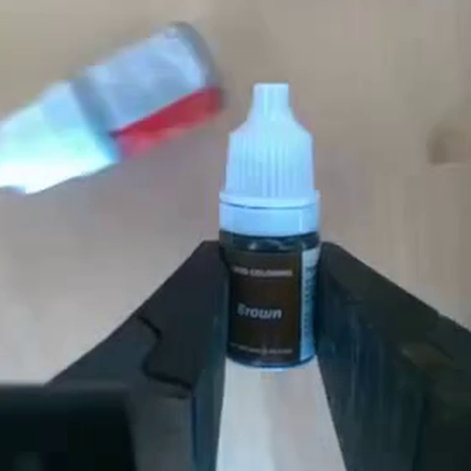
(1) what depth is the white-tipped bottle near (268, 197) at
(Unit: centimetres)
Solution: about 9.5 cm
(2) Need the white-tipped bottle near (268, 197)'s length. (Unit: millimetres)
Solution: about 48 mm
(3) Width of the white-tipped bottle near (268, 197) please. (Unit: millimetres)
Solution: about 16 mm
